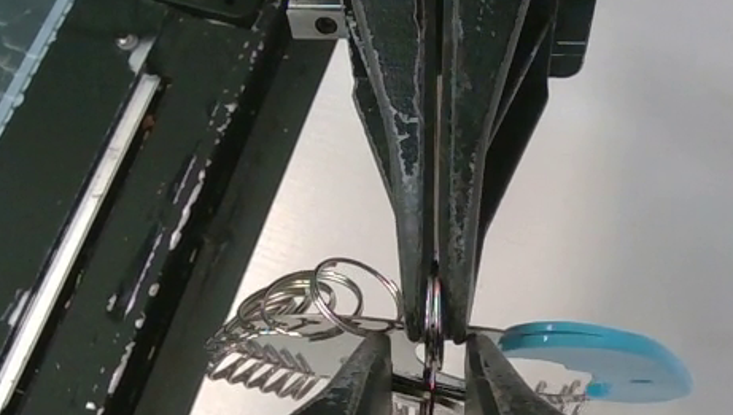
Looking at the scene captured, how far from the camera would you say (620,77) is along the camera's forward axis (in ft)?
1.299

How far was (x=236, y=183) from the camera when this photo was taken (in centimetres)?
39.6

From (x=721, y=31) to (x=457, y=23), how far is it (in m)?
0.346

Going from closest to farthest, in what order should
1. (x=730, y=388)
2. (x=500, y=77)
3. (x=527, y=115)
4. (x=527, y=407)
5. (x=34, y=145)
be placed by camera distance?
1. (x=527, y=407)
2. (x=500, y=77)
3. (x=527, y=115)
4. (x=730, y=388)
5. (x=34, y=145)

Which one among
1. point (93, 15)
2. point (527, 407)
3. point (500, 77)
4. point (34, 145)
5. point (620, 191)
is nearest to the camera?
point (527, 407)

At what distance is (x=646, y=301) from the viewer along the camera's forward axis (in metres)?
0.345

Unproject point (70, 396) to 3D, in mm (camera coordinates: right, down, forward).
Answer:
(-147, 95, 350)

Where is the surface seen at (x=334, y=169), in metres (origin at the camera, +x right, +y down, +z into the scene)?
(-0.017, -0.021, 0.390)

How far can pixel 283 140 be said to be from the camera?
0.403 m

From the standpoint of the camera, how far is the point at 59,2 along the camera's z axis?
0.440 metres

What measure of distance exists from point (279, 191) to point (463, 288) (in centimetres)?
26.0

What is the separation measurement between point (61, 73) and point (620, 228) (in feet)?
1.082

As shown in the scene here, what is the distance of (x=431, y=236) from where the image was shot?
137mm

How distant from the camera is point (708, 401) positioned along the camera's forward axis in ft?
1.058

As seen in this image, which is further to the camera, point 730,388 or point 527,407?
point 730,388

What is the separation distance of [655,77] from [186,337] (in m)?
0.304

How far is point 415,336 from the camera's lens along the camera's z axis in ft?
0.459

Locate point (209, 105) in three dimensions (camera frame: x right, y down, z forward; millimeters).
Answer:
(-88, -57, 408)

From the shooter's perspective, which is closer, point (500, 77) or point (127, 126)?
point (500, 77)

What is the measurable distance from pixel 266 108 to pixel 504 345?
0.937ft

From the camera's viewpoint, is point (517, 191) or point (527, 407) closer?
point (527, 407)

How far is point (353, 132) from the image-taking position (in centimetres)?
39.9
